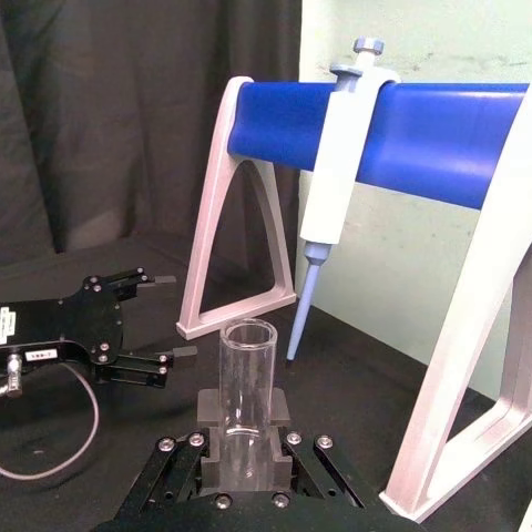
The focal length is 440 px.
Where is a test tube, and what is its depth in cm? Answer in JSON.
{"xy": [251, 374], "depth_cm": 13.9}
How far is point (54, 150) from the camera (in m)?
0.69
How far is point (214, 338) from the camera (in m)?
0.51
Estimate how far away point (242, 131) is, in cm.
42.4
